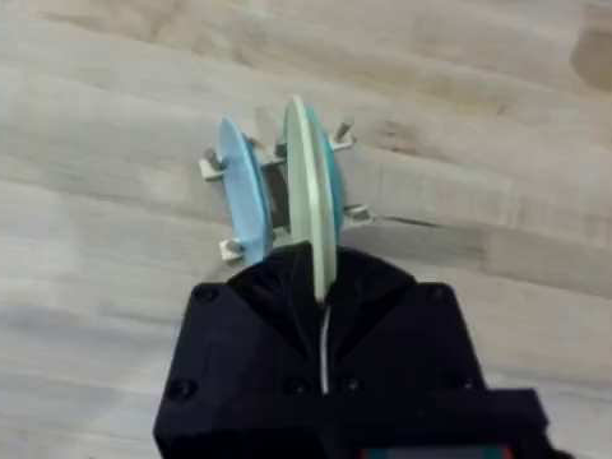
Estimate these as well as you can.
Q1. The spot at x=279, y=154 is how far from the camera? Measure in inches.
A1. I'd say 14.5 inches.

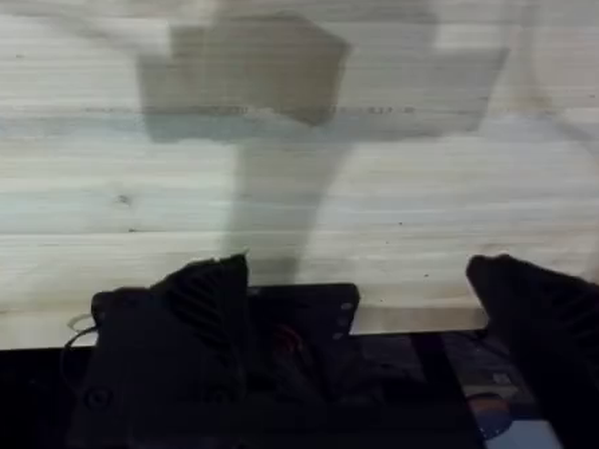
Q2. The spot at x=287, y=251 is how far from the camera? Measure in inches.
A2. I'd say 13.5 inches.

